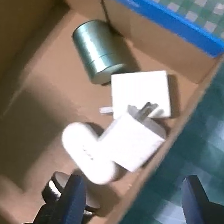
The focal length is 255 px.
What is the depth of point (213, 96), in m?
0.286
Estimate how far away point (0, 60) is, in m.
0.283
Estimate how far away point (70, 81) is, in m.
0.296
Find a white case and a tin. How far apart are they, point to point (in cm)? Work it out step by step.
White case: at (88, 157), depth ≈ 25.5 cm
Tin: at (101, 53), depth ≈ 25.8 cm
Difference across the image ≈ 10.7 cm
Depth difference = 25.8 - 25.5 = 0.3 cm
Distance = √(difference across the image² + depth difference²) = √(10.7² + 0.3²) = 10.7 cm
